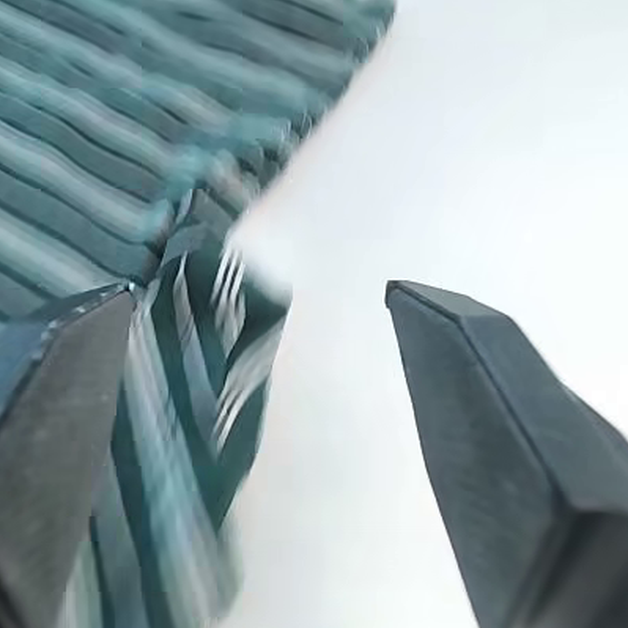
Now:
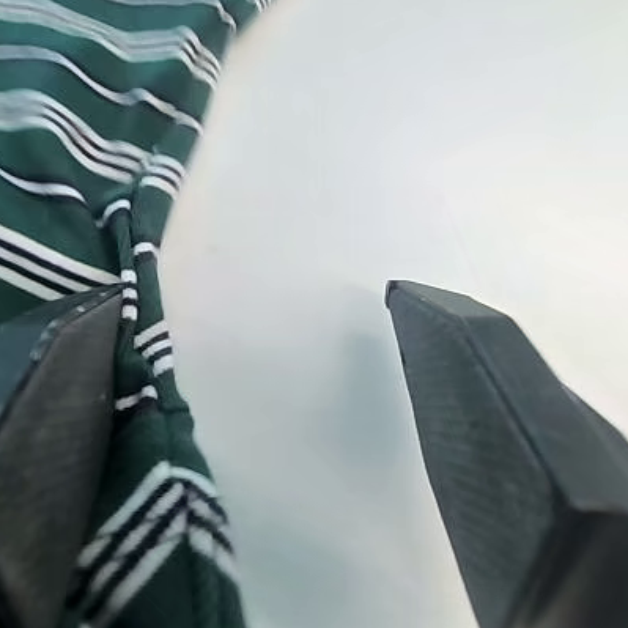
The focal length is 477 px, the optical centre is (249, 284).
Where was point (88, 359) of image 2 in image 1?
on the gripper
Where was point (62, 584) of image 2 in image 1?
on the gripper
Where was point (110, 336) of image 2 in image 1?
on the gripper
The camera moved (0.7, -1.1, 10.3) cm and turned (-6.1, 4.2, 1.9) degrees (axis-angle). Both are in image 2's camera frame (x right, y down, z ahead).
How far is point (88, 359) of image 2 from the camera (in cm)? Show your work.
Match in image 1: it moves with the camera, so can't triangulate
Depth by eye ≈ 7.6 cm
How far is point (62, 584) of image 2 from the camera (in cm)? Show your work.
Match in image 1: it moves with the camera, so can't triangulate
Depth by eye ≈ 6.4 cm
